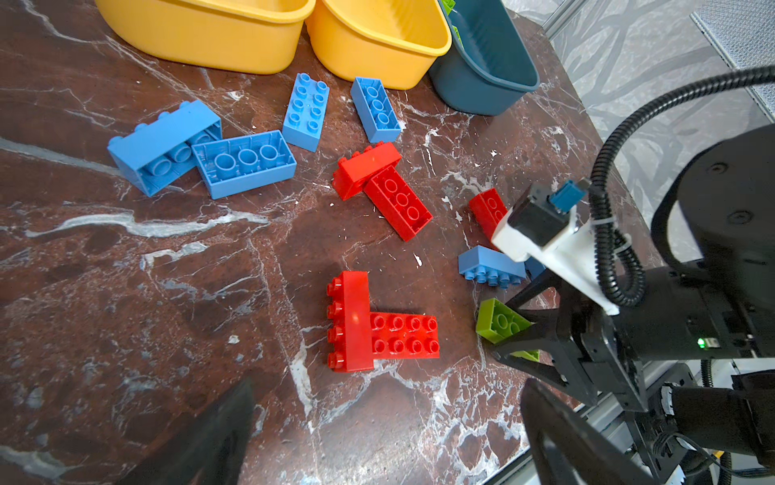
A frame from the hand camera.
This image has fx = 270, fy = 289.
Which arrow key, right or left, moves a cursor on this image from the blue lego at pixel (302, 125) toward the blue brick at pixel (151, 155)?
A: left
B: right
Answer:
A
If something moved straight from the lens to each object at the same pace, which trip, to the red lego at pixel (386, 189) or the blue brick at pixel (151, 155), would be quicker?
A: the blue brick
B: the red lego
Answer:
A
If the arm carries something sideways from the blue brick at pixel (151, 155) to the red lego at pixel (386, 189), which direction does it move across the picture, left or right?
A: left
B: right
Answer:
B
